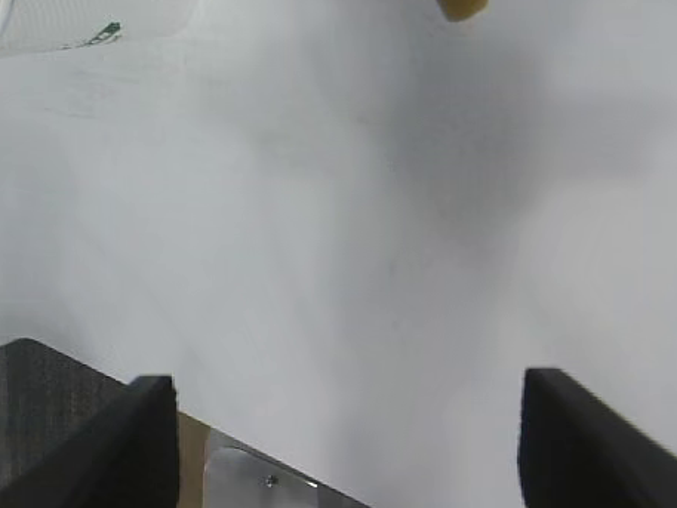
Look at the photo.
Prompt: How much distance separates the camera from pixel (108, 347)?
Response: Close to 45.1 cm.

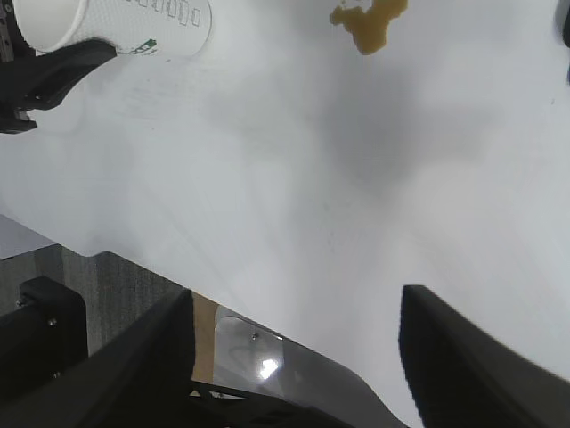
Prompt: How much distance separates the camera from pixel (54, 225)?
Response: Close to 53.7 cm.

